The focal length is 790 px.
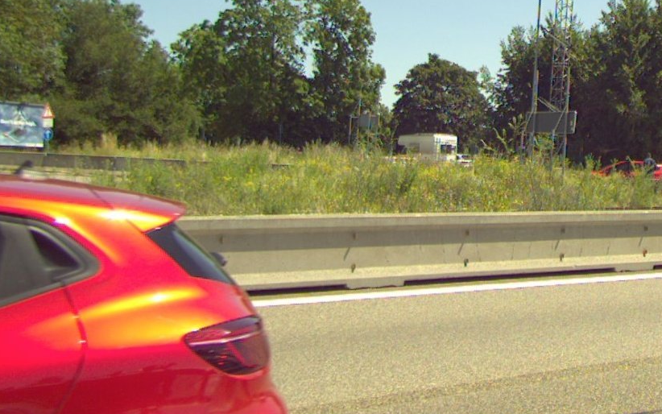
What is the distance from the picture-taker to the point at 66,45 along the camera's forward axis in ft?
238

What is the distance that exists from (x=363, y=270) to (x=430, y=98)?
68.0m

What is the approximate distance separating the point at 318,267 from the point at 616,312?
5597 mm

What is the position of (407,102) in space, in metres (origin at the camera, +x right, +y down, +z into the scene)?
(6.81, -8.89, 70.09)

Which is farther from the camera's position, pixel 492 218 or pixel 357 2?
pixel 357 2

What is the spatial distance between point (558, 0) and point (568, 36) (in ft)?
7.18

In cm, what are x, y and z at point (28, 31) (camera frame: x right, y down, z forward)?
(-2397, -1376, 6789)

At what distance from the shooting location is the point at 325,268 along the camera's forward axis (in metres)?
2.70

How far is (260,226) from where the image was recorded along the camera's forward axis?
8.67 ft

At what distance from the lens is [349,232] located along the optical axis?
2.77 meters

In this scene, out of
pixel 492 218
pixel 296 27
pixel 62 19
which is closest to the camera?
pixel 492 218

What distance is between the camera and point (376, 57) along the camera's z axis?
58.6 meters

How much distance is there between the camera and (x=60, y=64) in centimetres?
7173

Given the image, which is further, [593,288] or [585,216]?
[585,216]

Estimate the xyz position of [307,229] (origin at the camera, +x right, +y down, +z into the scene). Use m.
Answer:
(-0.07, 0.07, 2.69)

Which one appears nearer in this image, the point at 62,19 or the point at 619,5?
the point at 619,5

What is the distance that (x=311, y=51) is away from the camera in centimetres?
6088

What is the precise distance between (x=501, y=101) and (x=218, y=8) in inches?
903

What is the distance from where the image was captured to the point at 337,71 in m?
58.6

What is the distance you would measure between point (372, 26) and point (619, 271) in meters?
47.4

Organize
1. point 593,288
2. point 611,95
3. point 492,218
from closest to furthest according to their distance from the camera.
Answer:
point 593,288, point 492,218, point 611,95

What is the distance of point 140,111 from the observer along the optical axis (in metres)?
66.0

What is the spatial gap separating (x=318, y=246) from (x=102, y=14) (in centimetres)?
7062
